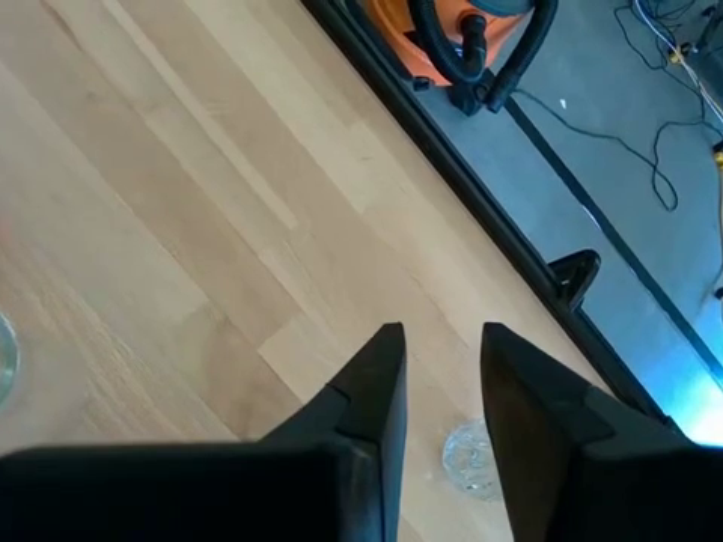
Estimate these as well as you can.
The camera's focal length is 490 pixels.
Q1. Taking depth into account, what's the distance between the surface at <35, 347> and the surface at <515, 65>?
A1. 1.35m.

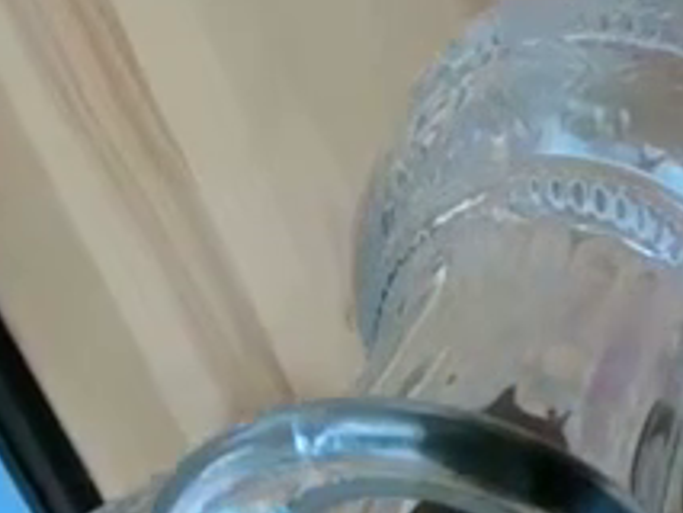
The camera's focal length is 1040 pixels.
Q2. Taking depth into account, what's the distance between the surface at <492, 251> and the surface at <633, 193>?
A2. 0.02m.

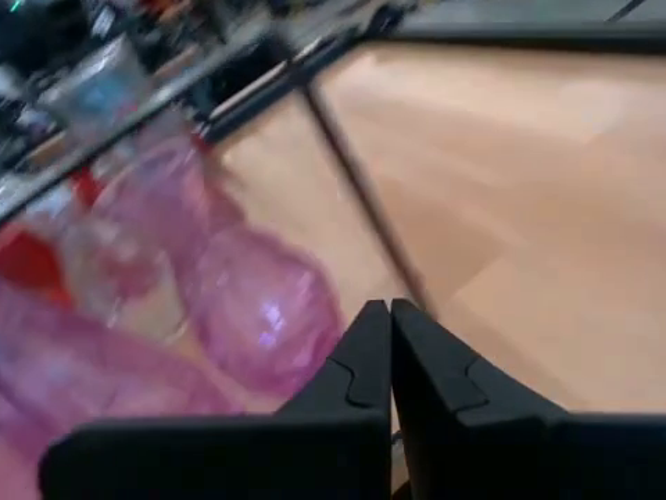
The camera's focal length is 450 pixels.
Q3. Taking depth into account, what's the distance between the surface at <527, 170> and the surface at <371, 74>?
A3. 0.32m.

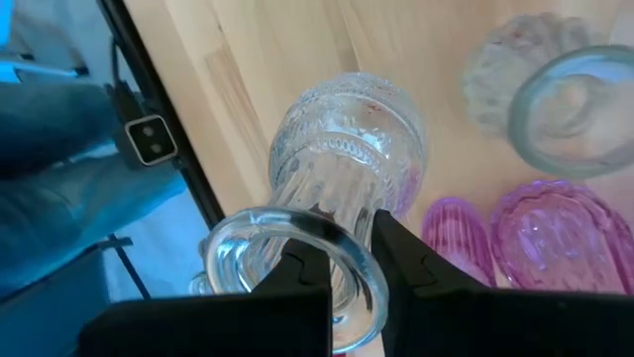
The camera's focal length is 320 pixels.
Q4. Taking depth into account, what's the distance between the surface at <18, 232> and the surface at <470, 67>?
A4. 0.68m.

